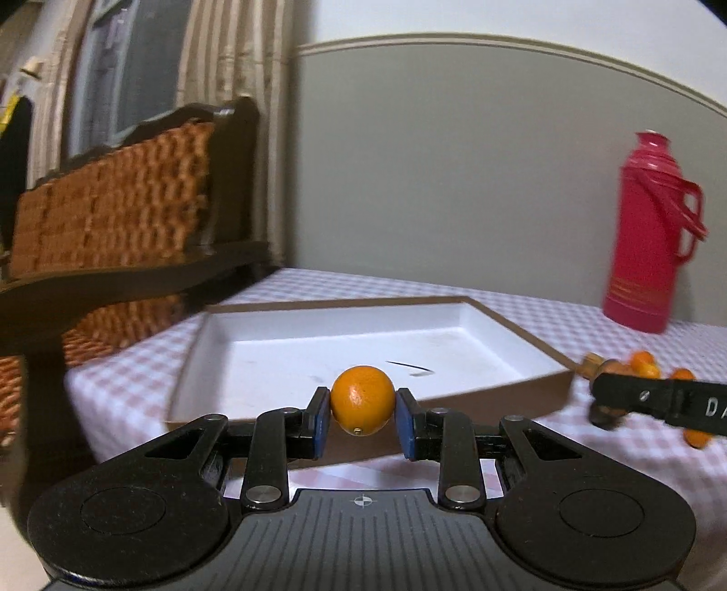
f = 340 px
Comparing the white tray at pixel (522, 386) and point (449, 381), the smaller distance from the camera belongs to the white tray at pixel (522, 386).
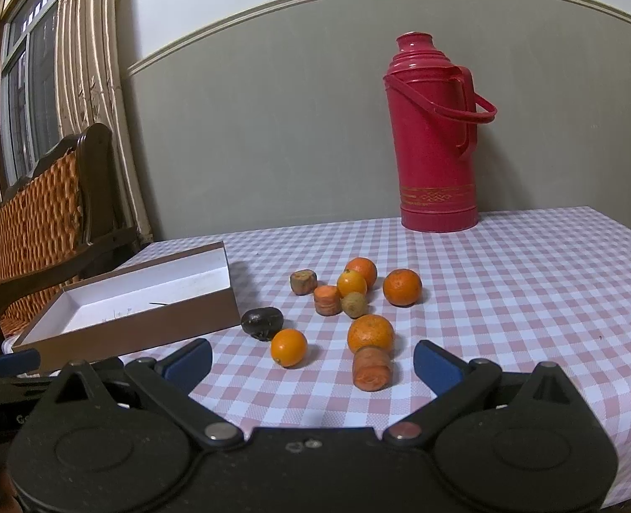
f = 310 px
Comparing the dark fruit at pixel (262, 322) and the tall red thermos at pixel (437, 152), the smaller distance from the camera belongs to the dark fruit.
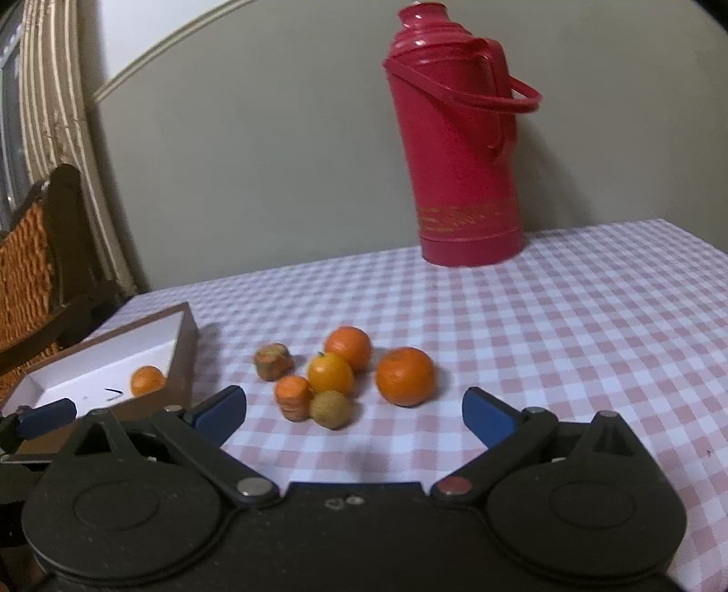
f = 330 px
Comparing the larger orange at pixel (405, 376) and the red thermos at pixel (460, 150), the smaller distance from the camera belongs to the larger orange.
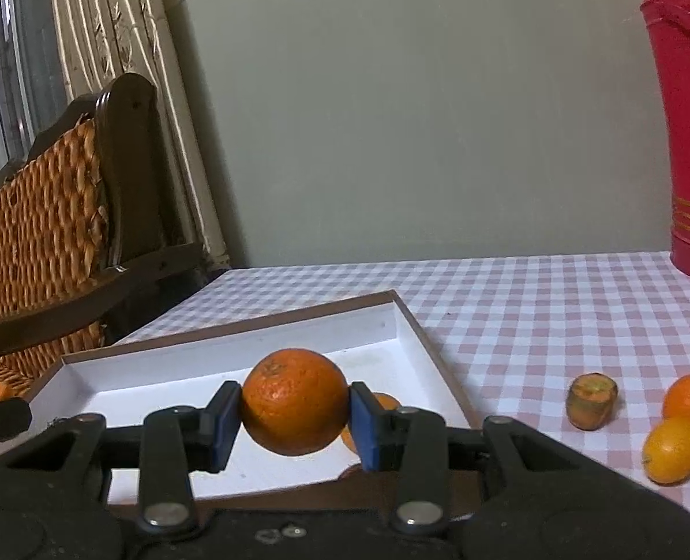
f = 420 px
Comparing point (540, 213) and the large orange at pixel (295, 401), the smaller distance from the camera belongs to the large orange at pixel (295, 401).
